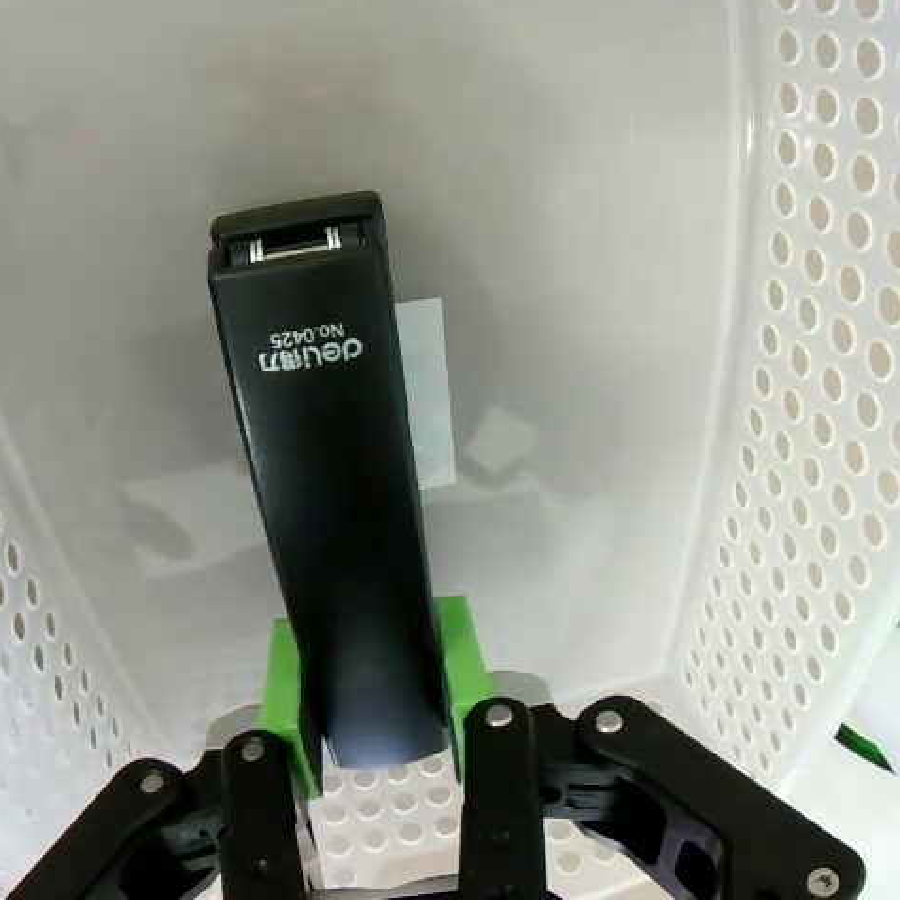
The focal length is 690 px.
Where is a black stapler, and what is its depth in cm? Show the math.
Position in the image: (322, 484)
Edge pixels: (258, 497), (416, 476)
Size in the image = sqrt((416 - 258)^2 + (497 - 476)^2) = 159 px
Physical size: about 2.6 cm
Distance from the camera = focal length * physical size / size in the image = 690 * 2.6 / 159 = 11.3 cm
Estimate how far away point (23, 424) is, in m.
0.146
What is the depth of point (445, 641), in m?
0.133
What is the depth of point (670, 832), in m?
0.084
